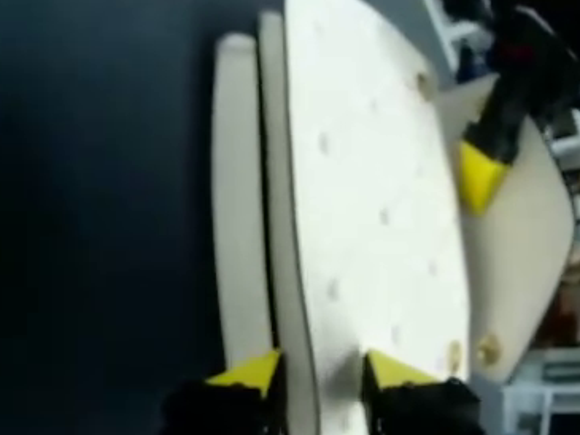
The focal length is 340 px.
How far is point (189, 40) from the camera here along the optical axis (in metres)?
0.147

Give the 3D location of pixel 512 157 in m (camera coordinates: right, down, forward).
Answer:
(0.118, -0.033, 0.151)

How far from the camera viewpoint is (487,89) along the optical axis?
0.165 metres

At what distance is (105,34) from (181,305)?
122 mm

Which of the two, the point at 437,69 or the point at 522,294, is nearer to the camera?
the point at 522,294

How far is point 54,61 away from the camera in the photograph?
102 mm

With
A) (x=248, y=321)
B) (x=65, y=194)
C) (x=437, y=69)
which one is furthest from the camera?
(x=437, y=69)

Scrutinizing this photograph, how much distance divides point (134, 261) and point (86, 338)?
0.035 m

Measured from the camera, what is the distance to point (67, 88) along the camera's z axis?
106 mm

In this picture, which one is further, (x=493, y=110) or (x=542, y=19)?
(x=493, y=110)

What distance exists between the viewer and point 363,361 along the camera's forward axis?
11.1 centimetres

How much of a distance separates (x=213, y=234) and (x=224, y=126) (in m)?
0.046

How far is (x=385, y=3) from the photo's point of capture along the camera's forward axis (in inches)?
12.24

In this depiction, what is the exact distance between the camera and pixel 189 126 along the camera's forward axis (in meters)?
0.143

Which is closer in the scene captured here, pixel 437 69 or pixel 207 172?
pixel 207 172

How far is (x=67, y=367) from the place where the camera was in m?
0.092

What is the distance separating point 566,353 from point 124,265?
3.516m

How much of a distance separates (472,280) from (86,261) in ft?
0.640

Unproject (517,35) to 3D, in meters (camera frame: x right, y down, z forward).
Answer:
(0.107, -0.090, 0.119)

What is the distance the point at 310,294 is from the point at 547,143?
0.477 ft

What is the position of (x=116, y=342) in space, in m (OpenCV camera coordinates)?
(-0.064, 0.045, 0.107)

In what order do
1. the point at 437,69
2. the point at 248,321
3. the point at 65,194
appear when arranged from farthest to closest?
the point at 437,69 → the point at 248,321 → the point at 65,194

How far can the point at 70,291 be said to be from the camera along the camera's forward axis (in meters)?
0.099
